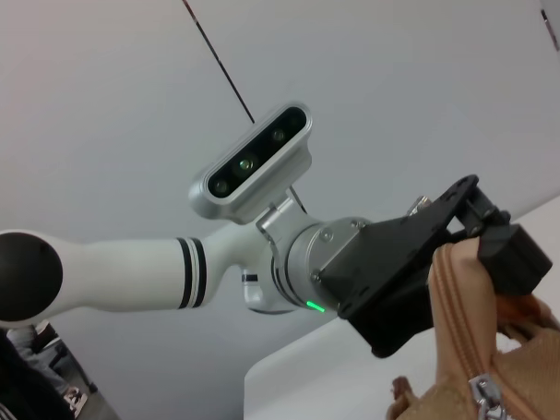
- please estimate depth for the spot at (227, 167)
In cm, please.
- The range from the camera to the spot at (227, 167) is 31.4 cm.
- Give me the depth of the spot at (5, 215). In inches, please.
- The estimated depth of the spot at (5, 215) from the camera is 30.2 in.
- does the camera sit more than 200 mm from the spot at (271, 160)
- Yes.
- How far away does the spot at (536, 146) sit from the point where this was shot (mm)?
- Seen from the camera, the spot at (536, 146) lies at a depth of 789 mm.
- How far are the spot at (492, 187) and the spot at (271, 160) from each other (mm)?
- Between the spot at (492, 187) and the spot at (271, 160), the distance is 572 mm.
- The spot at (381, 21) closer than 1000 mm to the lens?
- Yes.
